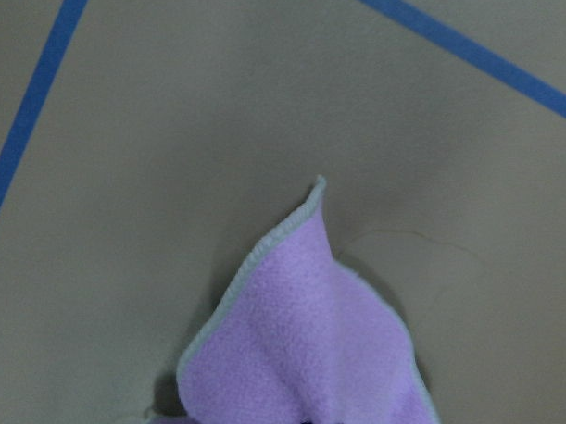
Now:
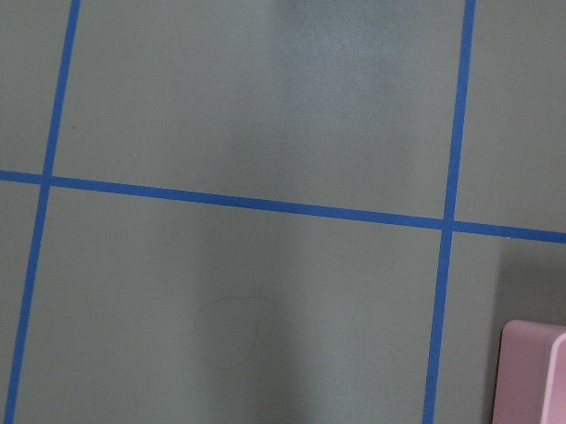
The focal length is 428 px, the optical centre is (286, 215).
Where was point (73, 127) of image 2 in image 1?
out of view
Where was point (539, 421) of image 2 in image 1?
out of view
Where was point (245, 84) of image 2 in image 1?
out of view
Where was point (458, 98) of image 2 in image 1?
out of view
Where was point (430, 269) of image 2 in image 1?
out of view
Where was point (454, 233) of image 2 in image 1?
out of view
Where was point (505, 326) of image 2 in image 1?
out of view
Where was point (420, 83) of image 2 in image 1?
out of view
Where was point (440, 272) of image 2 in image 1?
out of view
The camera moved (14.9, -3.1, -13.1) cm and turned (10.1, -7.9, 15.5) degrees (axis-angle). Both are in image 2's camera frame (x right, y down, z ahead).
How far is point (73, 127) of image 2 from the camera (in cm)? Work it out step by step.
In image 1: out of view, so can't triangulate
Estimated depth: about 43.6 cm
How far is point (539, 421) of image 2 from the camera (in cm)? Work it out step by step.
In image 1: out of view, so can't triangulate
Estimated depth: about 29.6 cm
